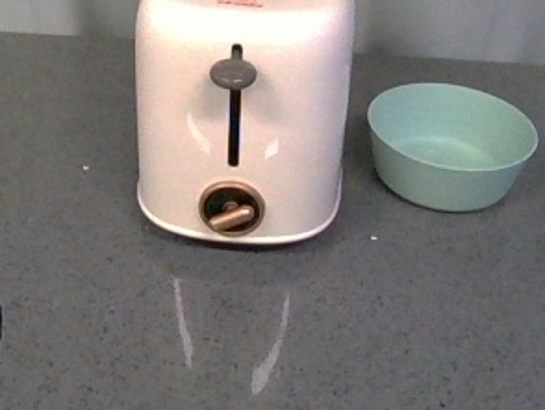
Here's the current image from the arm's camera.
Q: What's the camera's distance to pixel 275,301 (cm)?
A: roughly 44.5 centimeters
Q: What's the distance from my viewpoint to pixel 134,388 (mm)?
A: roughly 385 millimeters
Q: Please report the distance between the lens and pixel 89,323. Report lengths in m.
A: roughly 0.420 meters
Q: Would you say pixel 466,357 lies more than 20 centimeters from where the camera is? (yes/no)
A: yes
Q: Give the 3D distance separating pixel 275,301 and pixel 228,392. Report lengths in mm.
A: roughly 73 millimeters
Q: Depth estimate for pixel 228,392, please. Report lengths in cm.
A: roughly 38.7 centimeters
